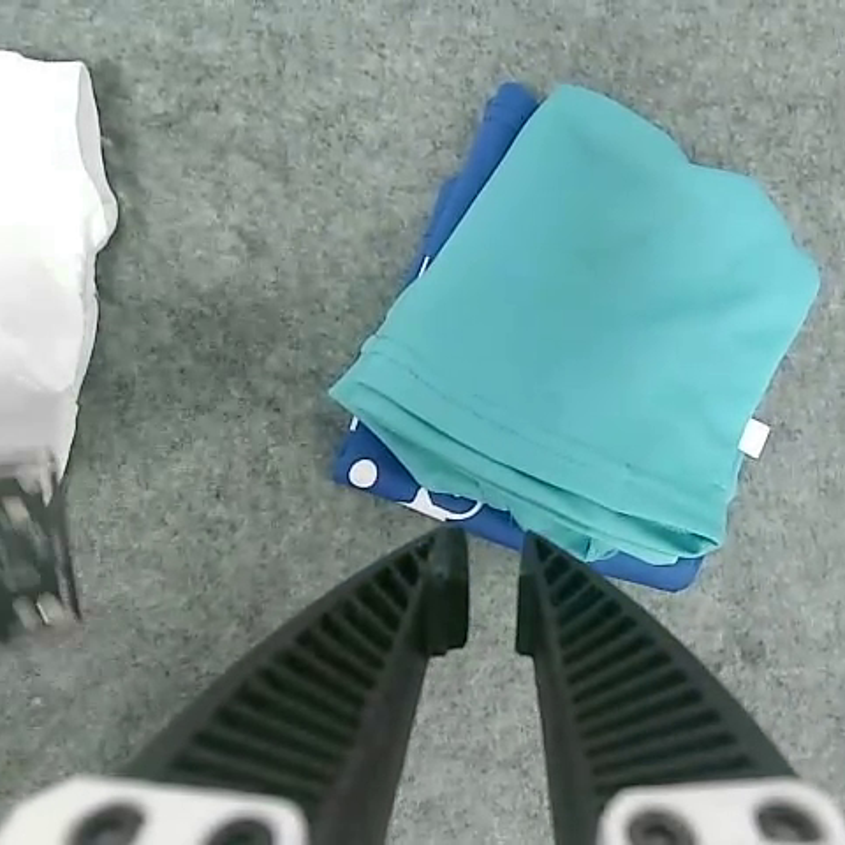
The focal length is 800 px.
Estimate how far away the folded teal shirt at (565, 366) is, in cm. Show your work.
True span ≈ 17.1 cm
Edge pixels: (495, 540), (662, 131)
Span in pixels = sqrt((662 - 495)^2 + (540 - 131)^2) = 442 px
Depth = focal length * true span / span in pixels = 800 * 17.1 / 442 = 31.0 cm
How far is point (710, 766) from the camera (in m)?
0.081
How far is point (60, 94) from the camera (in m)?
0.262
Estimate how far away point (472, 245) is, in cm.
28.8
